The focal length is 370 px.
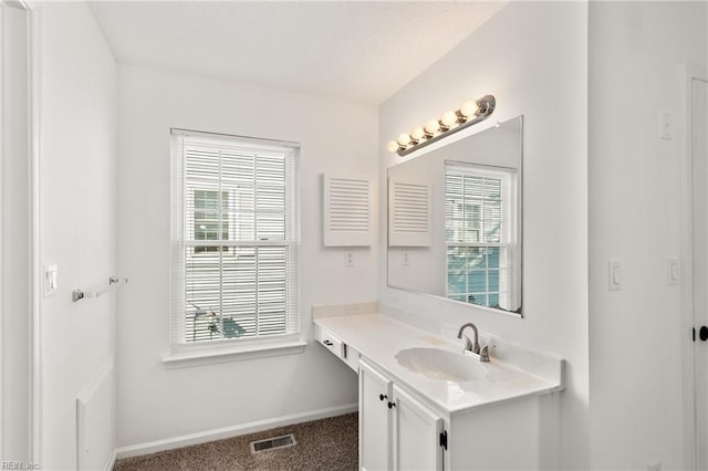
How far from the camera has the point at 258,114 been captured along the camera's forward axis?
102 inches

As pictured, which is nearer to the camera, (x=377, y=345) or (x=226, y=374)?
(x=377, y=345)

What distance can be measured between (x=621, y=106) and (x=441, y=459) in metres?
1.51

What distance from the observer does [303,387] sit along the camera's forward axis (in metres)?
2.71

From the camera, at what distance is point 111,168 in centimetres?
214

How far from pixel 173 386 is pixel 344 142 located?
6.80ft

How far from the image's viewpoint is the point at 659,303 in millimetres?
1537

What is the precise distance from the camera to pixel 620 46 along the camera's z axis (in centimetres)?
145

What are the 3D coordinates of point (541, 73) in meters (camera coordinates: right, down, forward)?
(0.80, -0.69, 1.57)

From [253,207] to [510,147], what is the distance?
1.71 metres

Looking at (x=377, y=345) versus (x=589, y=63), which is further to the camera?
(x=377, y=345)

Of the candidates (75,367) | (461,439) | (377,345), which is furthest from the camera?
(377,345)

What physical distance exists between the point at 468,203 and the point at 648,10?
3.55ft

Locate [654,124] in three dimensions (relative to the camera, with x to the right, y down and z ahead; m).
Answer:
(1.24, -0.46, 1.52)

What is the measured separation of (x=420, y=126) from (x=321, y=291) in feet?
4.48

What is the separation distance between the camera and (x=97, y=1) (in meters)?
1.71

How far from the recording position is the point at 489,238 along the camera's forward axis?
1858mm

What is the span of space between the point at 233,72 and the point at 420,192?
145 centimetres

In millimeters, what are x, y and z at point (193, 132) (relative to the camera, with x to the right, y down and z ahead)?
(-1057, -680, 2418)

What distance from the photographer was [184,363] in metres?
2.39

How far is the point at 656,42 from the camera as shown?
1.54m

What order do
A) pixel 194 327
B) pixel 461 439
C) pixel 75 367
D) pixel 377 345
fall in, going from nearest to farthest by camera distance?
pixel 461 439
pixel 75 367
pixel 377 345
pixel 194 327

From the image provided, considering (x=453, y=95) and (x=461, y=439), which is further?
(x=453, y=95)
